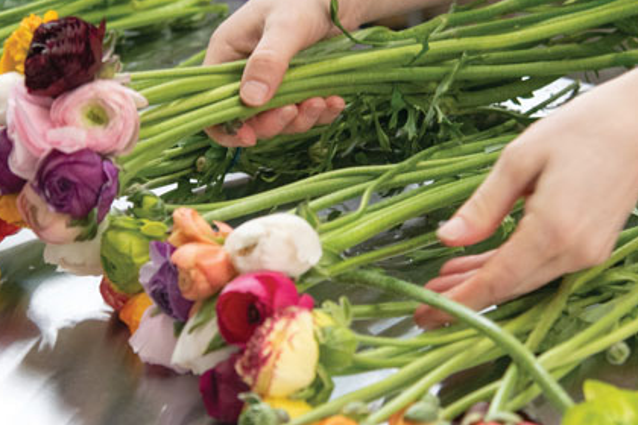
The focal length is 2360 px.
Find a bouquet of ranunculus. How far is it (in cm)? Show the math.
Location: (58, 135)
Endpoints: (55, 17), (61, 266)
Apparent size = √((61 - 55)² + (266 - 17)²) = 249 px
Actual size ≈ 13.5 cm
Distance from the camera = focal length × actual size / apparent size = 2360 × 13.5 / 249 = 128.0 cm
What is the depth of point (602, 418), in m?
1.107
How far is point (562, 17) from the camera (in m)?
1.518
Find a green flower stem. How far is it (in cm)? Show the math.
Location: (476, 322)
Endpoints: (351, 270), (573, 401)
Apparent size = √((573 - 351)² + (401 - 270)²) = 258 px
Actual size ≈ 12.9 cm
Distance from the camera = focal length × actual size / apparent size = 2360 × 12.9 / 258 = 118.0 cm
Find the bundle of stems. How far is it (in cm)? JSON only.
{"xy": [407, 67], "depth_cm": 146.4}
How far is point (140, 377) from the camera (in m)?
1.303
